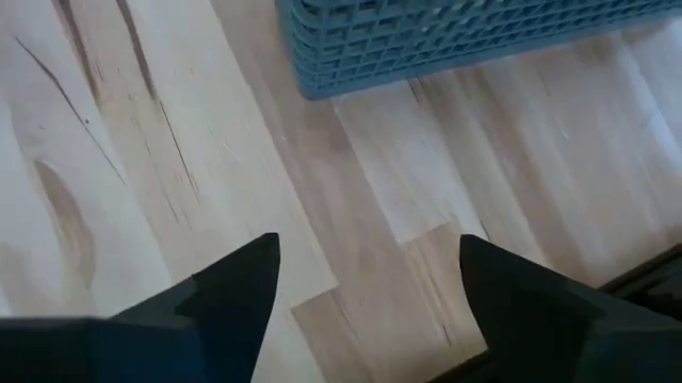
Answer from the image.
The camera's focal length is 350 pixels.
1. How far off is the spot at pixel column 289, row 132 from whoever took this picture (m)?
Approximately 0.209 metres.
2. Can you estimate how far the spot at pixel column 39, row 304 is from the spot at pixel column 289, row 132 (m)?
I'd say 0.160 metres.
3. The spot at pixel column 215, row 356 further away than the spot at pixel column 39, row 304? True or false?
false
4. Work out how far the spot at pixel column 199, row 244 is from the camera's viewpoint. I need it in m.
0.193 metres, roughly.
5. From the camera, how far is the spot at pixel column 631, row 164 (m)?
0.238 metres or so.
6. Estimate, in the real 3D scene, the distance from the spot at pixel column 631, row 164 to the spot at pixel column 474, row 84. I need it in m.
Estimated: 0.123 metres.
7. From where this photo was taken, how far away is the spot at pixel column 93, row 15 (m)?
0.200 metres.
